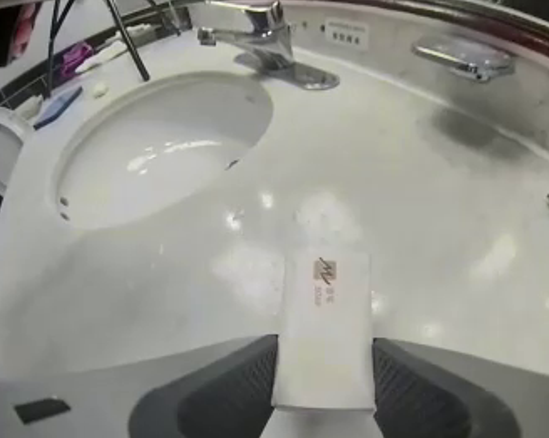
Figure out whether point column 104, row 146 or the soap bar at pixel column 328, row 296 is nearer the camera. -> soap bar at pixel column 328, row 296
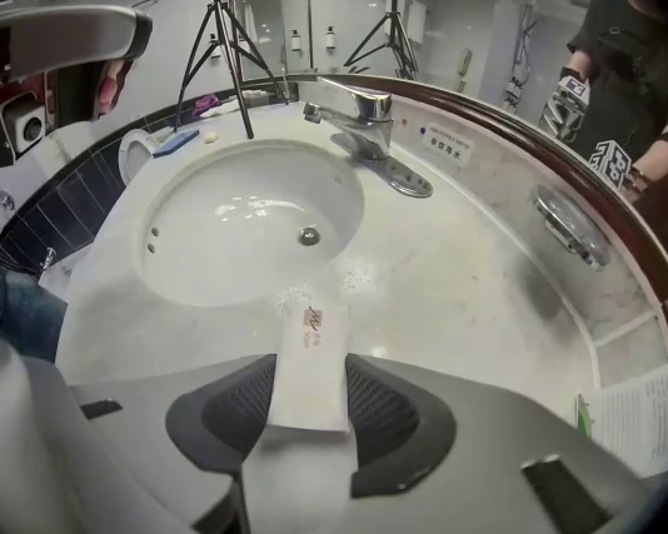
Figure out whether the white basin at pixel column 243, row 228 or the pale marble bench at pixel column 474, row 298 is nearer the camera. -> pale marble bench
